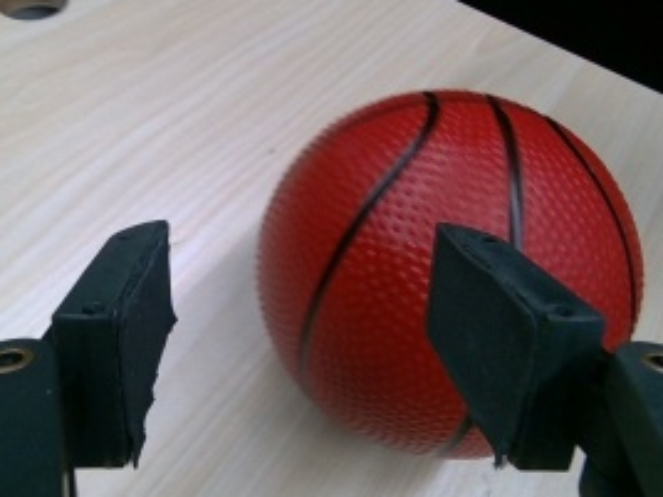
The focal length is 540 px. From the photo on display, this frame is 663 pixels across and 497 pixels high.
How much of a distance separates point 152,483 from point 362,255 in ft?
0.392

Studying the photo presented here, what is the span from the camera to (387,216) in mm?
157

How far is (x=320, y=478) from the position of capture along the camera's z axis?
0.209 m

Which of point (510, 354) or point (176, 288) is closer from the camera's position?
point (510, 354)

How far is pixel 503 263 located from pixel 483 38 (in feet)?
1.275

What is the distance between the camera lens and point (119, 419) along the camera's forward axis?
0.073m

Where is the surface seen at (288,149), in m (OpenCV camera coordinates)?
(-0.026, -0.058, 0.313)

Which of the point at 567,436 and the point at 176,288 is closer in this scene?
the point at 567,436

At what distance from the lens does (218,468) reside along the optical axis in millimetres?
203

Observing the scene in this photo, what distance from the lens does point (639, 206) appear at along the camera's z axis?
0.344 m

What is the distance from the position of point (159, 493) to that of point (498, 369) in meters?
0.158

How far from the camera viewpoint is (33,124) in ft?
0.932

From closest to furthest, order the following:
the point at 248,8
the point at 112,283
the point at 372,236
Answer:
the point at 112,283, the point at 372,236, the point at 248,8

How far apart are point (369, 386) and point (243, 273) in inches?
4.35

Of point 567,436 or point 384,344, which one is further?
point 384,344

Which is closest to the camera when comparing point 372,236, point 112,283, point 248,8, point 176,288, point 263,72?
point 112,283

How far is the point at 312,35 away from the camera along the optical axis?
1.274 feet

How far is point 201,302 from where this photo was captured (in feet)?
0.794

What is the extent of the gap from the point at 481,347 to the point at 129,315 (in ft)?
0.175

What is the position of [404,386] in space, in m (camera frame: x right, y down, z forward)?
(0.020, 0.040, 0.162)

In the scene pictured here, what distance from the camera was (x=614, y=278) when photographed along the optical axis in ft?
0.544

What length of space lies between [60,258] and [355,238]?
15.7cm

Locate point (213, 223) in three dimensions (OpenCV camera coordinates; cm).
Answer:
(-6.1, -1.3, 27.0)
